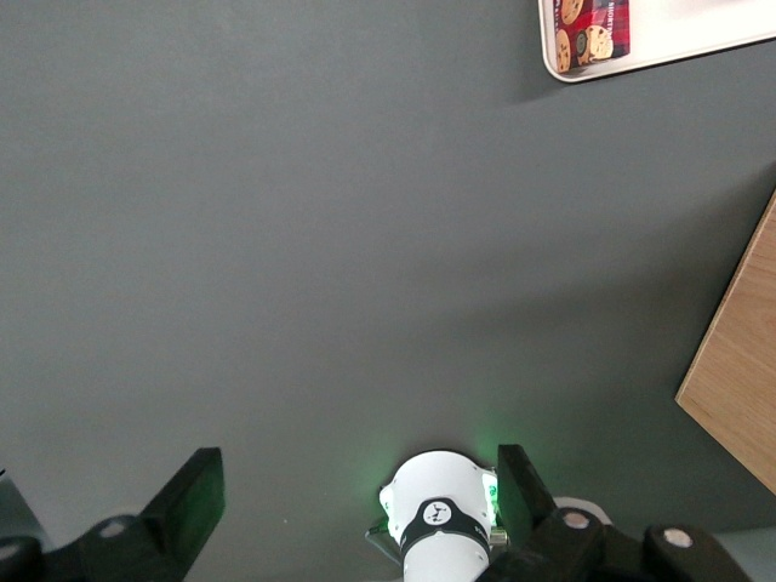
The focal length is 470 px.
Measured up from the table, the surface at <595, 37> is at 77 mm.
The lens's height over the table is 588 mm.
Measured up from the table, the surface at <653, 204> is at 0 mm.
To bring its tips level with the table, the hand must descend 455 mm.
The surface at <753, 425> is 139 mm above the table.
